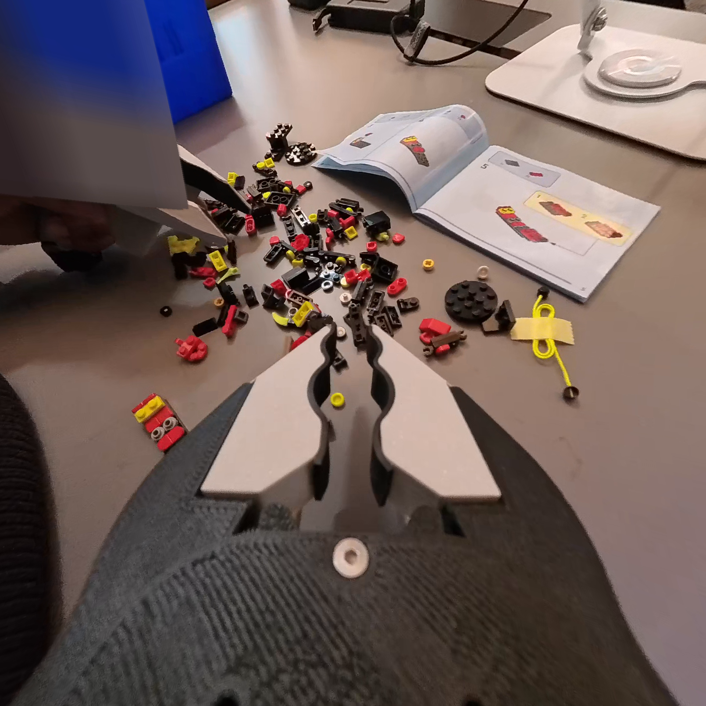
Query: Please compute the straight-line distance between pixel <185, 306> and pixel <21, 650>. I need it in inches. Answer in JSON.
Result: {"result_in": 7.6}
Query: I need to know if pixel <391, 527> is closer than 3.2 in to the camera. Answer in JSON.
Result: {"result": false}
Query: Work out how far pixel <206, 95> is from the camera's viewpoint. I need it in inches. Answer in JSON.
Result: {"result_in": 14.0}
